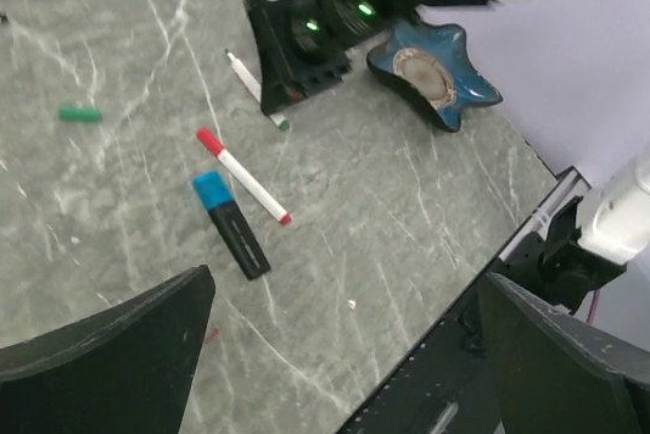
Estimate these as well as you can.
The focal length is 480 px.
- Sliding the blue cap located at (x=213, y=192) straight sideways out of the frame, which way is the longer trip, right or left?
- Right.
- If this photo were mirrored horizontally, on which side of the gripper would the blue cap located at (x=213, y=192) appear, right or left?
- Right.
